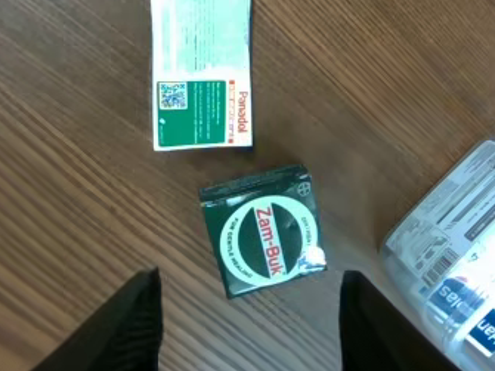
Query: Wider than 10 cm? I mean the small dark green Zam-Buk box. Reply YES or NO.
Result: NO.
